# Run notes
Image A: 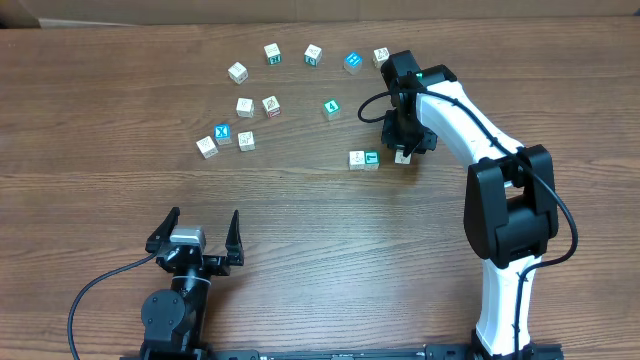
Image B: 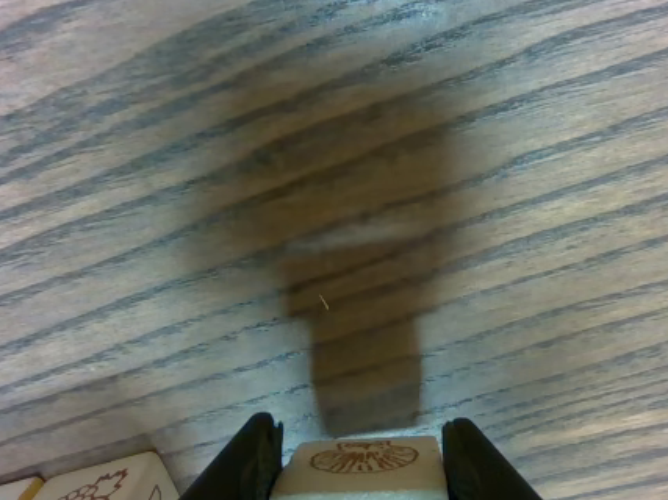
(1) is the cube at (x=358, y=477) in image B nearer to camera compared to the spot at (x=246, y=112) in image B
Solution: yep
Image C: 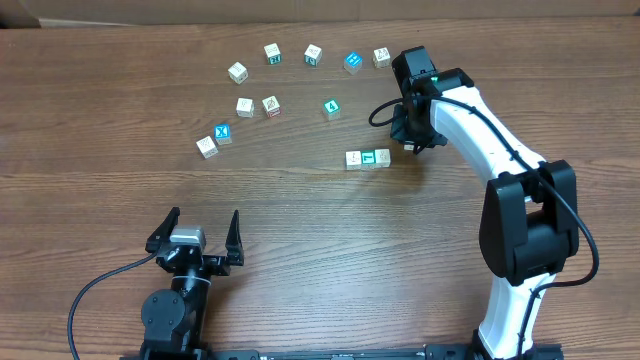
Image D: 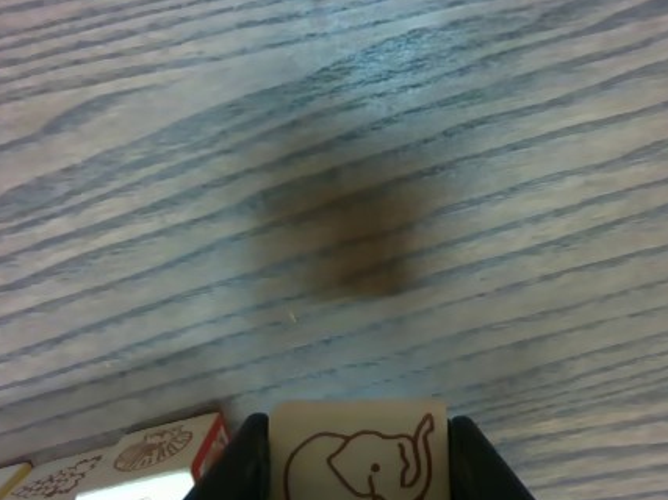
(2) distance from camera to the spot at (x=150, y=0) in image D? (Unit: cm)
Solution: about 13.4 cm
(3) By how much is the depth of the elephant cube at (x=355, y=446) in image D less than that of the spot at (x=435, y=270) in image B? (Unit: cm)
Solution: 3.0 cm
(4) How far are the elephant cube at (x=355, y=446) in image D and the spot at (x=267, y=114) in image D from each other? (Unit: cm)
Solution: about 9.1 cm
